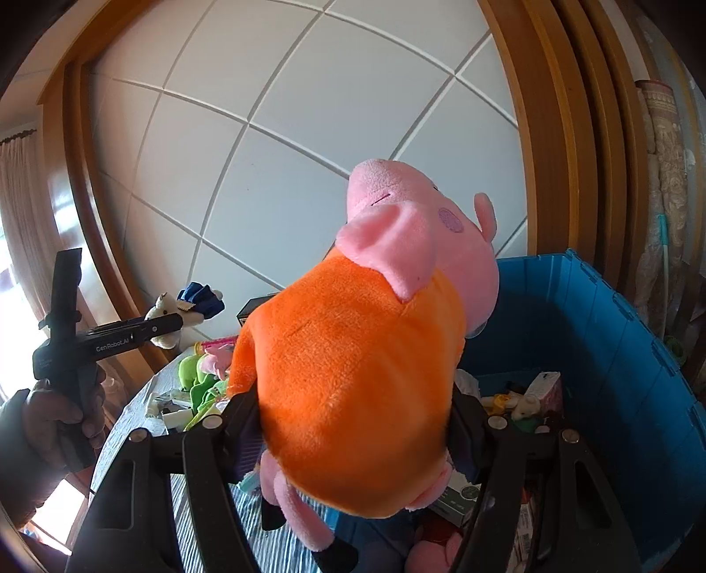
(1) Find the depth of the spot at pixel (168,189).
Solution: 73 cm
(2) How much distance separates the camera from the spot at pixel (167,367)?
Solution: 93 cm
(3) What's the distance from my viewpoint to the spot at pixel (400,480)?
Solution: 8 cm
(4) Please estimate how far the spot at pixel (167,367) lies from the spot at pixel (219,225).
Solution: 65 cm
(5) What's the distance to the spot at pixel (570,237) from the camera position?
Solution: 55 cm
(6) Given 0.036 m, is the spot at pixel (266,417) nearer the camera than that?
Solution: no
